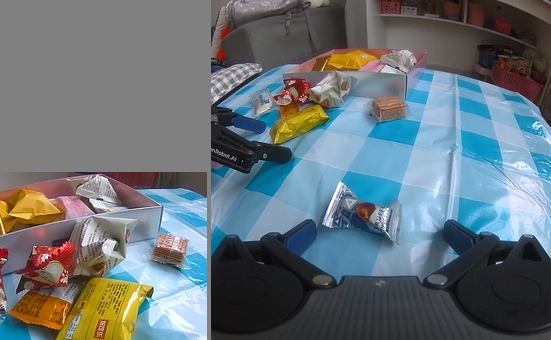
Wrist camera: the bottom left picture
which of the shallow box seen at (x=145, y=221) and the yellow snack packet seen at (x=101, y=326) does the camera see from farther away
The shallow box is the more distant one.
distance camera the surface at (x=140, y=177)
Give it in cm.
Estimated at 111.9 cm.
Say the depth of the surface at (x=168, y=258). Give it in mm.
Depth: 238 mm.
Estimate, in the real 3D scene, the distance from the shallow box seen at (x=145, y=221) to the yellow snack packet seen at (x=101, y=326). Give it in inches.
Best guess: 6.5 in.
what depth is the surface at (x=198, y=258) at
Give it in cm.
25.9 cm from the camera.
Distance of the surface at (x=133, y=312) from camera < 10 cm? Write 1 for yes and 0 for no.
0
